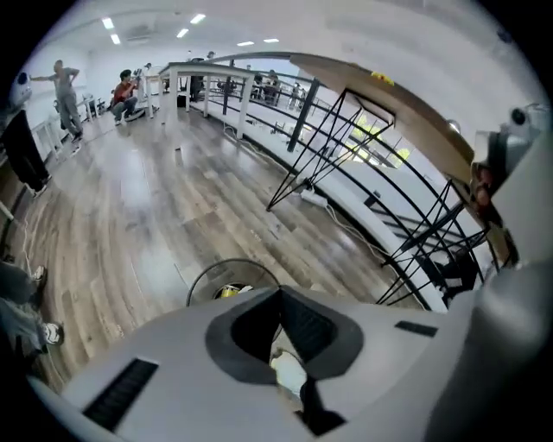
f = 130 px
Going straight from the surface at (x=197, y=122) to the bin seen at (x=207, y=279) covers 2190 mm.
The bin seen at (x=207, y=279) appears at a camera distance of 489 mm.
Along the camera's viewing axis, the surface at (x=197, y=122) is 1479 mm out.
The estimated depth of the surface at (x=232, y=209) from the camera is 740 mm.
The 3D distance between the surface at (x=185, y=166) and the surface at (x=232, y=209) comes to 594 mm.
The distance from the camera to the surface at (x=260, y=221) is 745 mm.
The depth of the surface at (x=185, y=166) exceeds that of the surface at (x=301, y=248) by 143 mm.
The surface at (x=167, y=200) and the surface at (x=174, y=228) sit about 220 mm from each other.
